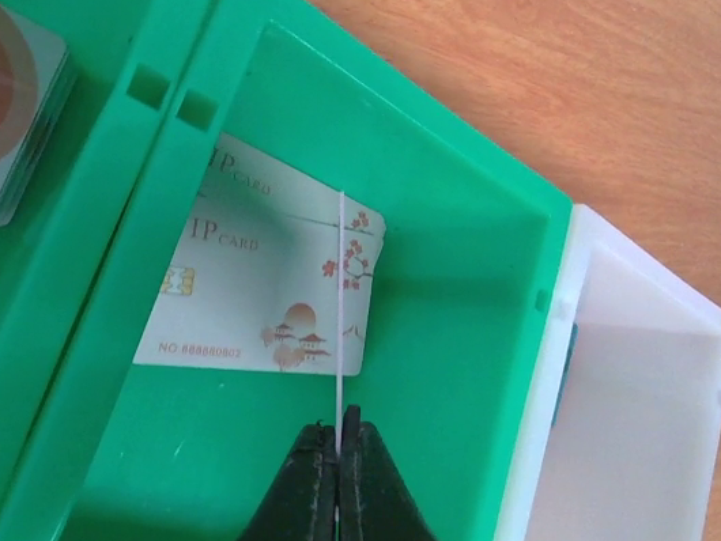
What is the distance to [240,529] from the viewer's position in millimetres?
187

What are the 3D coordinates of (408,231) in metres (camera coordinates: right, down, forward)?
(0.018, -0.015, 0.206)

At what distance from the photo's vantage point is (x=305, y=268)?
189 mm

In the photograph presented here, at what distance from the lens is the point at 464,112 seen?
0.251 metres

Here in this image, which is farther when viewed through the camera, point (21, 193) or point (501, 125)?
point (501, 125)

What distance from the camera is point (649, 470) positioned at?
0.228 m

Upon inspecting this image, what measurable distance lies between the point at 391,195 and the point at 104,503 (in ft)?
0.447

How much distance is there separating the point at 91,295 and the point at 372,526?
0.209 feet

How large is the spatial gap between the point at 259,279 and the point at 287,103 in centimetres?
6.2

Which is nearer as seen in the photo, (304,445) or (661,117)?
(304,445)

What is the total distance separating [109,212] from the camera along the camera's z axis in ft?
0.309

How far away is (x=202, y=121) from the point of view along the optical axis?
103 millimetres

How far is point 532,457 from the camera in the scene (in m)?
0.156

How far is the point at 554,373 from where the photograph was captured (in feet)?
0.530

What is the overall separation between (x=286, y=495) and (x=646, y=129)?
350 mm

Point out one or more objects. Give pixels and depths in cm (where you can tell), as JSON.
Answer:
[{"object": "credit card", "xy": [340, 309]}, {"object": "green-and-white tray", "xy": [406, 108], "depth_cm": 13.2}]

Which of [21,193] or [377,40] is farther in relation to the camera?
[377,40]

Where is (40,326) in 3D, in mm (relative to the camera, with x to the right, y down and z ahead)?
(-55, 10, 88)
